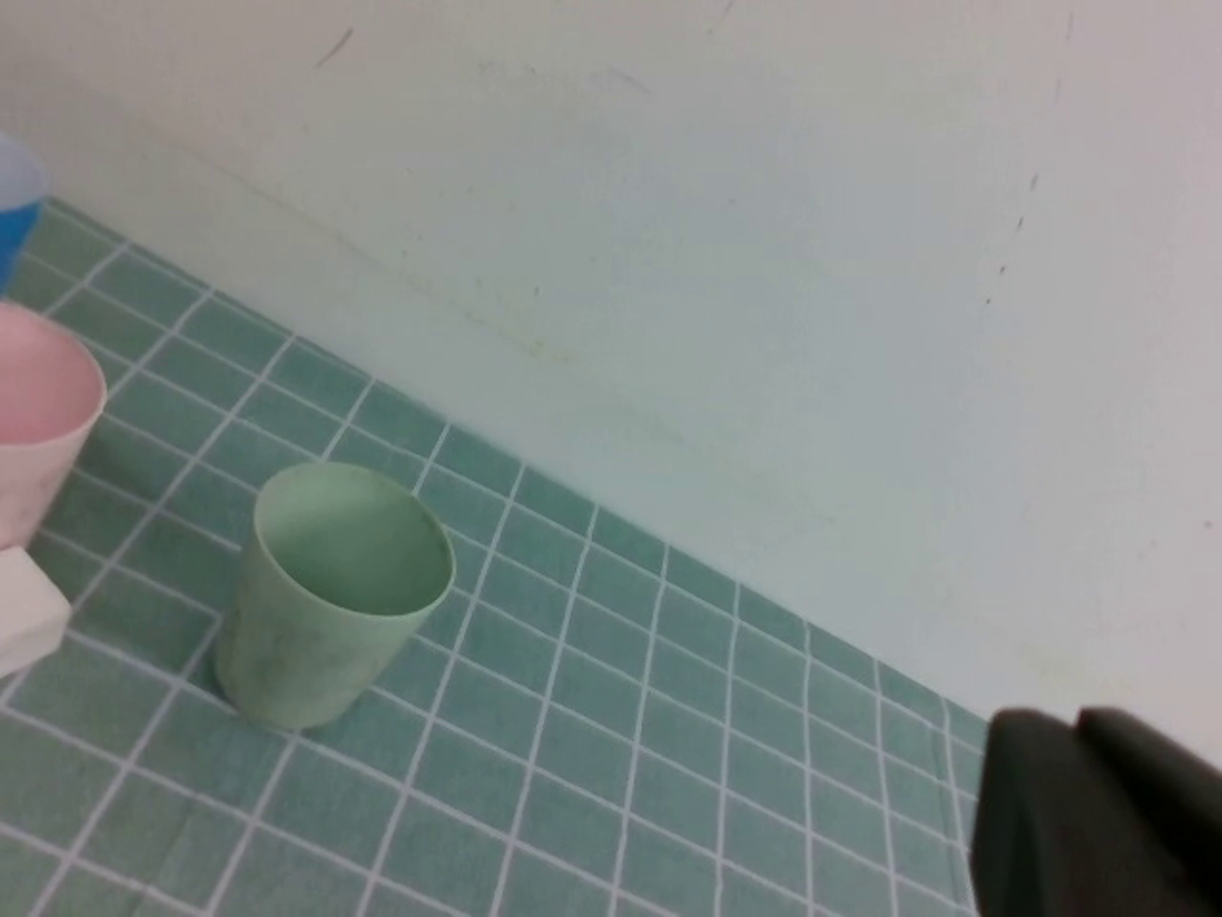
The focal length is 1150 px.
Which side of the pink cup at x=52, y=383, left or right from the camera's view, can a gripper come in from sideways with no risk of bumping the green cup at x=346, y=562? Answer in JSON.
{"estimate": "left"}
To move the view from the green cup at x=346, y=562 over to the pink cup at x=52, y=383, should the camera pan right or left? Answer in JSON.
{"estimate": "left"}
